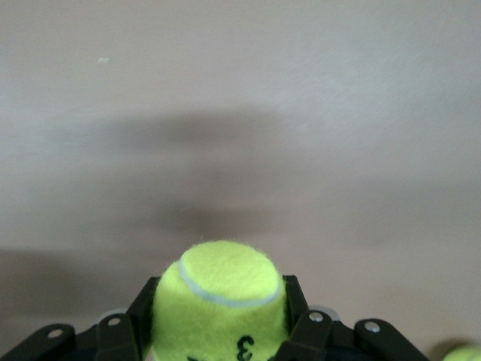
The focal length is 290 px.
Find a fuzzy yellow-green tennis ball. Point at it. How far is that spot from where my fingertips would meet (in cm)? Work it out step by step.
Where the fingertips would meet: pixel (223, 287), depth ≈ 16.4 cm
Fuzzy yellow-green tennis ball: pixel (219, 304), depth ≈ 11.0 cm
Ahead = object depth − fingertip depth = 11.0 − 16.4 = -5.4 cm
Right of the fingertips ≈ 0.2 cm
Down from the fingertips ≈ -1.3 cm
Straight-line distance = √(ahead² + right² + down²) = √((-5.4)² + 0.2² + (-1.3)²) = 5.6 cm
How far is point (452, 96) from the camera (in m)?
0.255
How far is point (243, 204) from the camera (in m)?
0.290
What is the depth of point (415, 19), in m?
0.243
